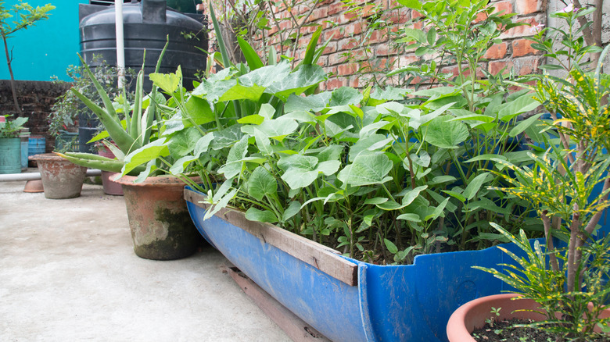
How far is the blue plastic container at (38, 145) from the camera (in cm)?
486.7
